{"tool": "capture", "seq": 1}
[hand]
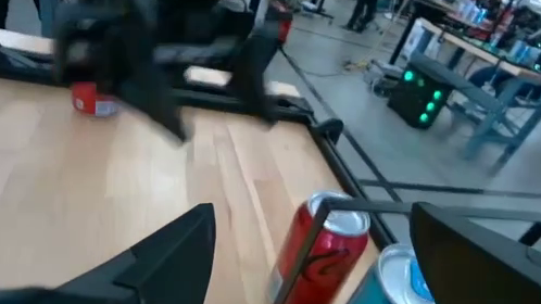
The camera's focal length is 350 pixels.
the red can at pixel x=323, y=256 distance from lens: 27.2 cm
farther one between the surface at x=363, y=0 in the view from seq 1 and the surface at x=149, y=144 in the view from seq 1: The surface at x=363, y=0 in the view from seq 1
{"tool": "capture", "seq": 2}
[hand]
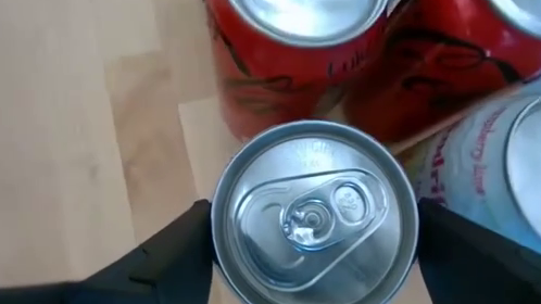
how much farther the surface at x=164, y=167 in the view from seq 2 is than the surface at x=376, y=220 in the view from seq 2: 15.6 cm
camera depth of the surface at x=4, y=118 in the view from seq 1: 44.7 cm
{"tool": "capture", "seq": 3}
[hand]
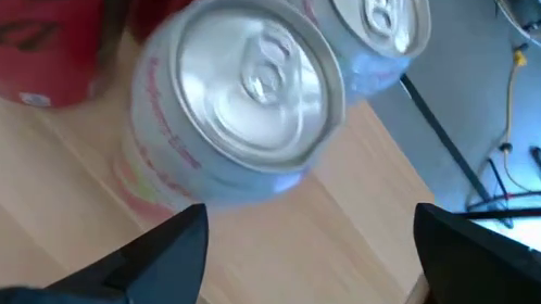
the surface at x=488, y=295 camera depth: 7.3 cm
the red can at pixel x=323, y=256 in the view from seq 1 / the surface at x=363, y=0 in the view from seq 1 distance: 534.3 cm
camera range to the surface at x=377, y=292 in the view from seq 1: 16.2 cm
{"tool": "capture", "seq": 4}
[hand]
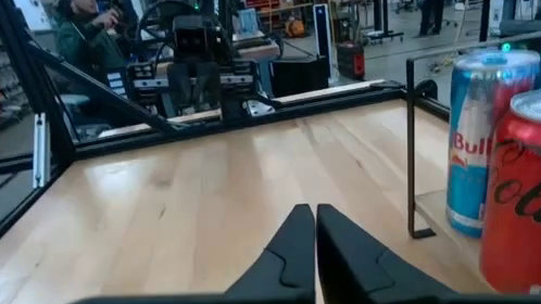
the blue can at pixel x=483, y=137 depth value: 23.6 cm
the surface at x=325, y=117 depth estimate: 71.3 cm
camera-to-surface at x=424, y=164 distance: 47.3 cm
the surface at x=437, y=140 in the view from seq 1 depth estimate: 326.2 cm
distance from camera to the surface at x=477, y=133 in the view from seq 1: 321.5 cm
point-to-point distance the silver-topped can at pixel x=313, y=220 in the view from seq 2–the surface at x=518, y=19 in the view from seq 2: 9.6 cm
